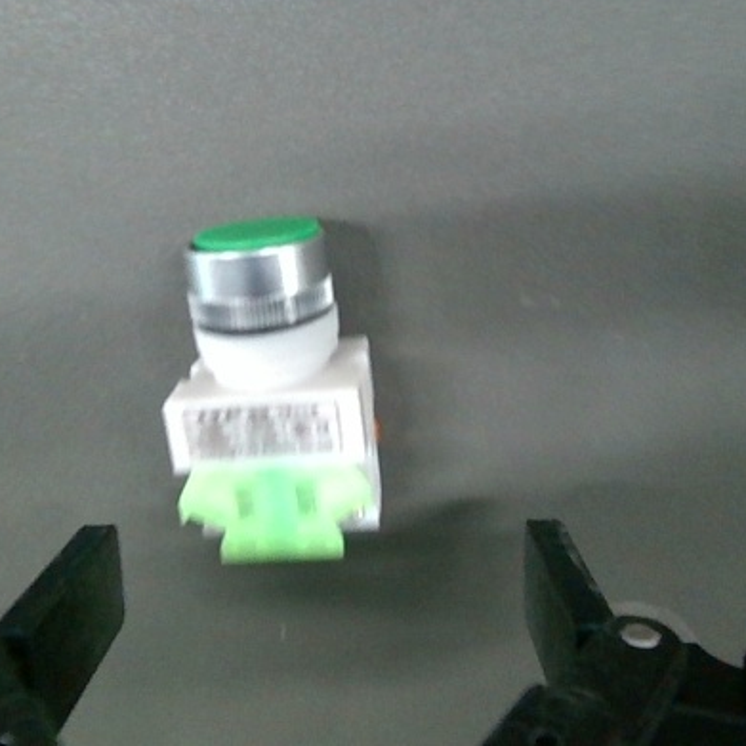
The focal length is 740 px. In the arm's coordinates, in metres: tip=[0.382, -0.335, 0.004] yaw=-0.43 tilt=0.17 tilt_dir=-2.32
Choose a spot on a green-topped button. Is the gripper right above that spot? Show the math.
Green-topped button: pixel (262, 231)
Where the gripper would land: (330, 548)
Offset right in the picture ≈ -0.009 m
Offset up in the picture ≈ 0.078 m
Picture right, in the arm's axes = (cos(yaw), sin(yaw)) = (cos(-0.43), sin(-0.43)) = (0.909, -0.417)
Picture up, in the arm's axes = (-sin(yaw), cos(yaw)) = (0.417, 0.909)
Move = offset right · picture right + offset up · picture up = -0.009 · (0.909, -0.417) + 0.078 · (0.417, 0.909) = (0.024, 0.075) m
Target = tip + move = (0.382, -0.335) + (0.024, 0.075) = (0.406, -0.260) m
Length of the move = √(0.024² + 0.075²) = 0.079 m
Lined up (within 0.02 m)? 0.079 ≥ 0.02, so no
